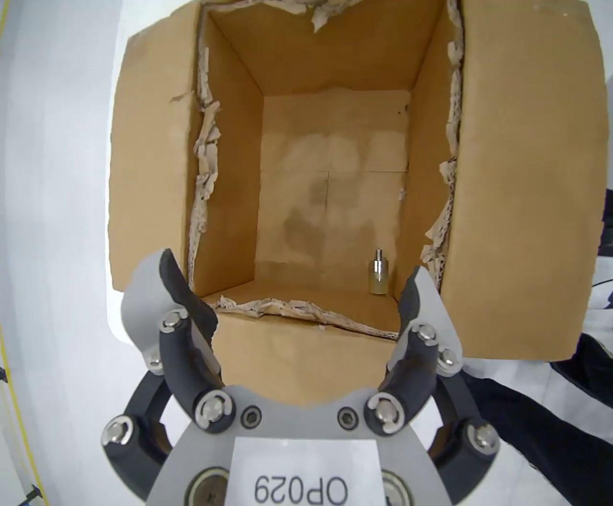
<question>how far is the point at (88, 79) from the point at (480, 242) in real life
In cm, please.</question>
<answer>~202.4 centimeters</answer>
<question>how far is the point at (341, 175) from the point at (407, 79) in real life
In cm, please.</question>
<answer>~14.4 centimeters</answer>
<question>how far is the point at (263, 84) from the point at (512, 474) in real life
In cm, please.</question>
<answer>~141.5 centimeters</answer>
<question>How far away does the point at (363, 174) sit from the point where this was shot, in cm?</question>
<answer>~32.5 centimeters</answer>
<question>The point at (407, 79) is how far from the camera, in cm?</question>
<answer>~28.3 centimeters</answer>
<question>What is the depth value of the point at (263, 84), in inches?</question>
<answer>~12.6 inches</answer>
